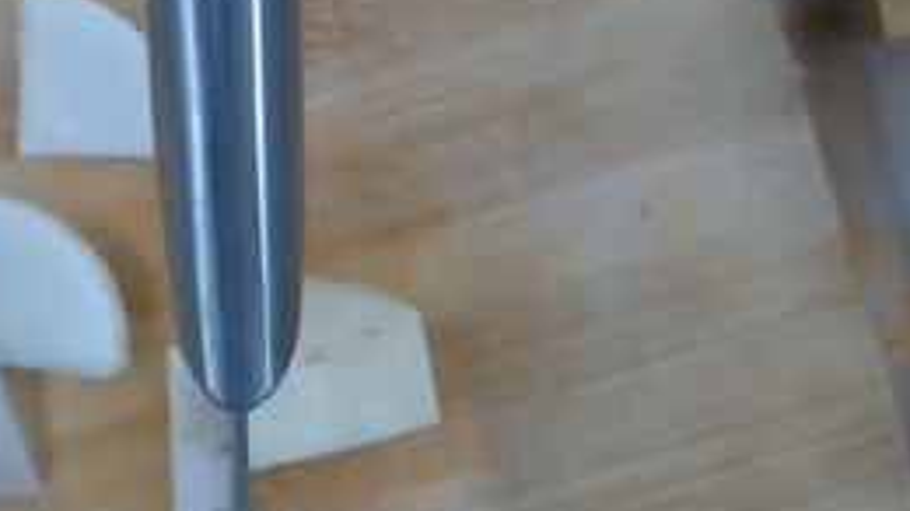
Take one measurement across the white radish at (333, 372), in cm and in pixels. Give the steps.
True size ≈ 3.7 cm
Endpoints: (314, 277), (349, 449)
Apparent size = √((349 - 314)² + (449 - 277)²) = 176 px
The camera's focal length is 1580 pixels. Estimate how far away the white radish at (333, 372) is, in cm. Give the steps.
Depth = focal length × true size / apparent size = 1580 × 3.7 / 176 = 33.2 cm
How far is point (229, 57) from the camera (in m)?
0.16
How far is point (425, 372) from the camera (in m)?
0.32
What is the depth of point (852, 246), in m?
0.35
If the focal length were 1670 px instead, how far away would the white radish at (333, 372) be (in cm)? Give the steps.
Depth = focal length × true size / apparent size = 1670 × 3.7 / 176 = 35.1 cm
